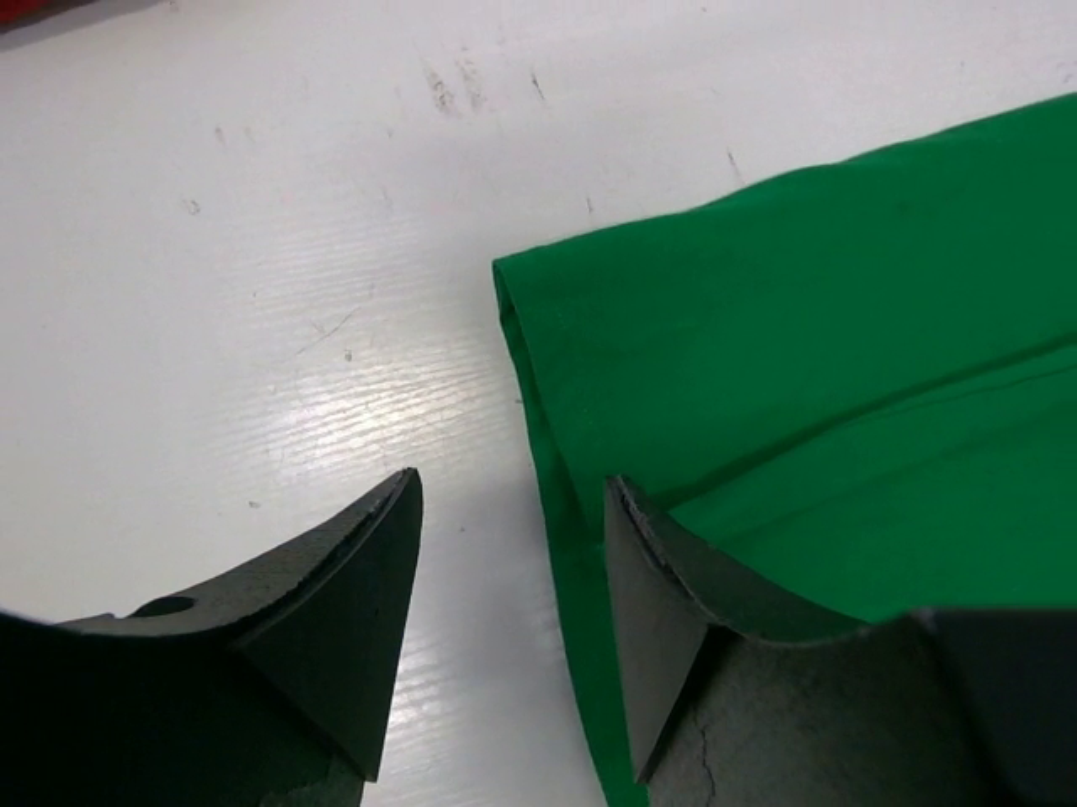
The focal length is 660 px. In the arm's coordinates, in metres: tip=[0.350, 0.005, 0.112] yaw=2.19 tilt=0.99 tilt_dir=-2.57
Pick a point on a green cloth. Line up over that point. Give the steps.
Green cloth: pixel (825, 360)
Going straight down, the gripper lands at: (500, 483)
Gap right in the picture ≈ 0.127 m
Gap up in the picture ≈ 0.051 m
Picture right, in the arm's axes = (cos(yaw), sin(yaw)) = (cos(2.19), sin(2.19)) = (-0.580, 0.814)
Picture up, in the arm's axes = (-sin(yaw), cos(yaw)) = (-0.814, -0.580)
Move = gap right × picture right + gap up × picture up = 0.127 × (-0.580, 0.814) + 0.051 × (-0.814, -0.580) = (-0.115, 0.074) m
Target = tip + move = (0.350, 0.005) + (-0.115, 0.074) = (0.235, 0.079) m
Length of the move = √((-0.115)² + 0.074²) = 0.137 m
Already lined up (within 0.02 m)? 0.137 ≥ 0.02, so no
